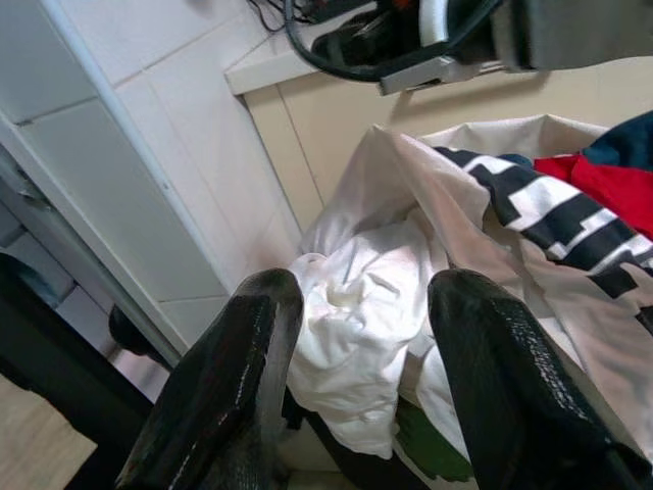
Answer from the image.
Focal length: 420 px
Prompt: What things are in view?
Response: In view are white, red, green and dark blue fabrics, a black-and-white patterned cloth, a pale fabric bag or liner, black cables, a tiled wall and two black gripper fingers.

Prompt: how far away is the spot at pixel (3,284) from the camera in this shot
Report lengths in cm. Roughly is fine.
Response: 46

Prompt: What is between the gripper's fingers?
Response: A crumpled white cloth is between the two black gripper fingers.

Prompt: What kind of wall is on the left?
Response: The wall on the left is covered in light-coloured tiles.

Prompt: Which one is less deep in the scene, the spot at pixel (16,438) or the white garment at (357,338)?
Response: white garment at (357,338)

Prompt: checking depth order, the spot at pixel (111,254) or the spot at pixel (378,375) nearer the camera?
Response: spot at pixel (378,375)

